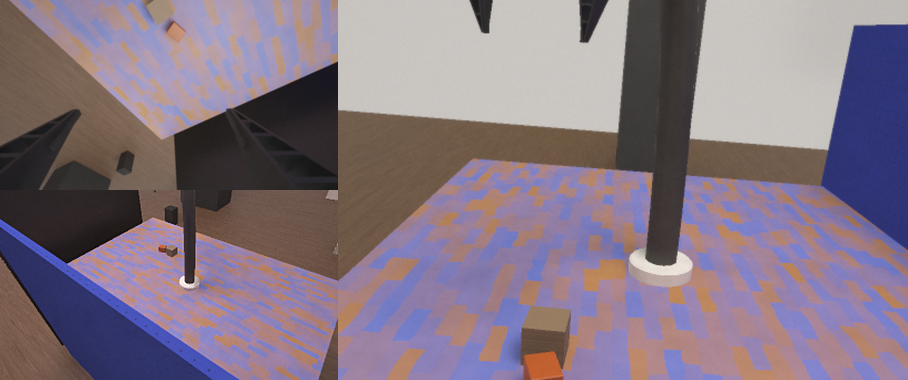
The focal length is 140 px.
| distance from pixel (115, 148) to the block near (160, 10) | 66 inches |
| the block near (160, 10) z distance from camera | 12 inches |
| depth of pixel (295, 22) | 14 inches |
| pixel (135, 105) observed depth | 19 inches |
| viewer distance to pixel (115, 148) | 65 inches |
| pixel (19, 42)/pixel (13, 128) closer to camera | pixel (19, 42) |
